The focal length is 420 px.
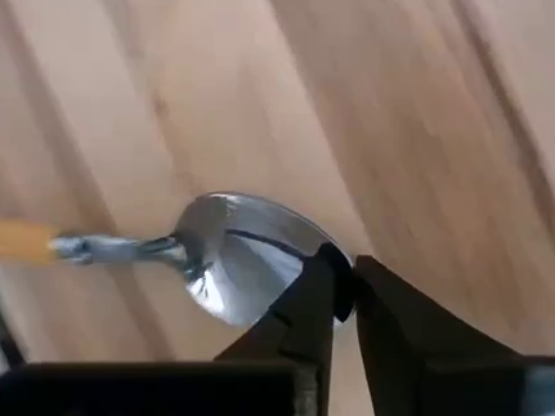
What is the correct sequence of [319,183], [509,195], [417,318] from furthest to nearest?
[319,183]
[509,195]
[417,318]

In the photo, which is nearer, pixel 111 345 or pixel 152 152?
pixel 152 152

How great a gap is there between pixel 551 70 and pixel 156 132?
111mm

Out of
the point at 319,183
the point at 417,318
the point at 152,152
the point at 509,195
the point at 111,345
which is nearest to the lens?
the point at 417,318

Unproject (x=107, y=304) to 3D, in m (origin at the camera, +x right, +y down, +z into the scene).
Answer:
(-0.067, 0.038, 0.170)

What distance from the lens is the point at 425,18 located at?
0.091m

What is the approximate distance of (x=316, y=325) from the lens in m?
0.068

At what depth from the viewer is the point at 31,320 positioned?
0.649 feet

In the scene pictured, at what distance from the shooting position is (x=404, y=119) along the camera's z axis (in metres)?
0.099

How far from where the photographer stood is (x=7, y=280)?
200mm

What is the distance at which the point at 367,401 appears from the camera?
12.4 centimetres

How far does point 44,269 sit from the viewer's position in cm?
18.5

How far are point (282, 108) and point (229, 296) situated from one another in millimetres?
62

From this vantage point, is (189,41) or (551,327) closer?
(551,327)

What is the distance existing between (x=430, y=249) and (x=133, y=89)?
0.105m

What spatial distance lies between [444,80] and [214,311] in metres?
0.099

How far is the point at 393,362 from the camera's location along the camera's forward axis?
7.0cm

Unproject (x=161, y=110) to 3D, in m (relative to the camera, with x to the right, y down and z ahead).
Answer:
(-0.037, -0.031, 0.135)

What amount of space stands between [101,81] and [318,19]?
0.082m

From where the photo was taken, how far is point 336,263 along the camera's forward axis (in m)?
0.109

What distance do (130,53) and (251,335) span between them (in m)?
0.107

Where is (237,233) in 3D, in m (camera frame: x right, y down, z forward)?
(-0.012, 0.008, 0.129)
